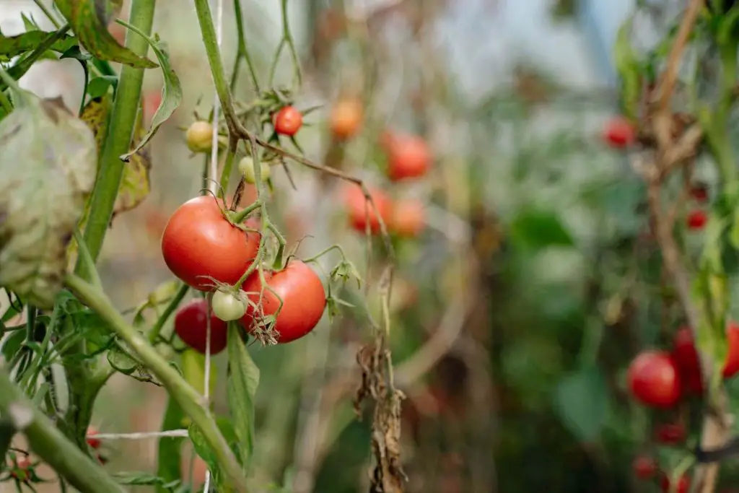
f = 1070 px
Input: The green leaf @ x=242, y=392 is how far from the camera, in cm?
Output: 69.0 centimetres
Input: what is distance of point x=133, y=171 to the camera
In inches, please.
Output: 32.2 inches
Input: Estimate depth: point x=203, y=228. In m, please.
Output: 0.647 metres
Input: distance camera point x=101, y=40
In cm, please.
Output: 62.0 centimetres
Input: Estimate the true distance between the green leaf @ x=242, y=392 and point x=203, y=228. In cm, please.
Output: 11.5 centimetres
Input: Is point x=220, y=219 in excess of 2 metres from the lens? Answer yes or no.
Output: no
